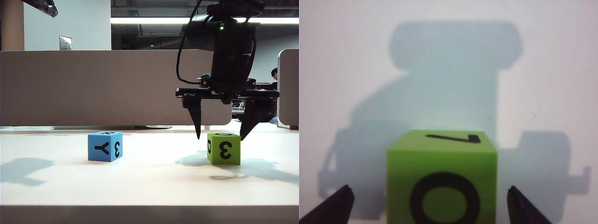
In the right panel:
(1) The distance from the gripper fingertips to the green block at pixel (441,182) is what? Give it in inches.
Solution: approx. 0.3 inches
